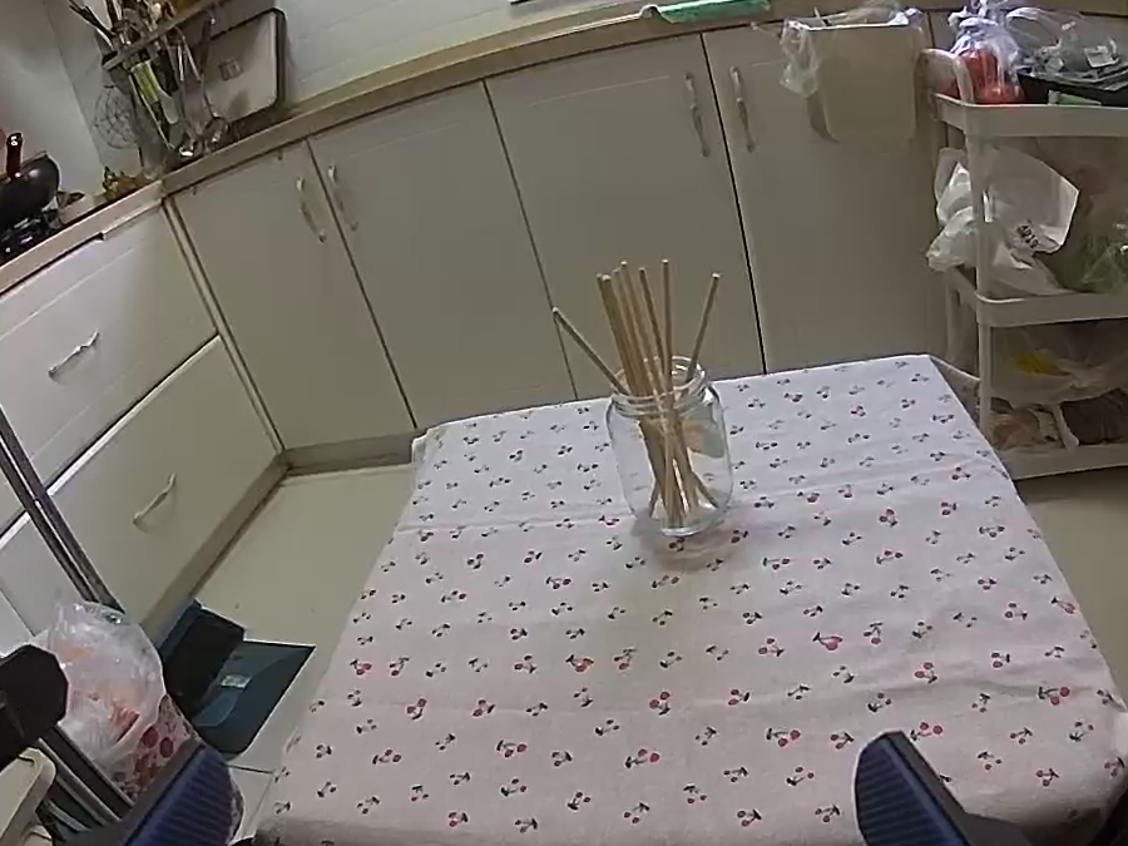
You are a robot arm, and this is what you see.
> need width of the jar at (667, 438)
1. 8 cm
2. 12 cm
1.
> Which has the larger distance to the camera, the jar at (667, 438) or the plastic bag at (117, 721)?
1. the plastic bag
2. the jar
1.
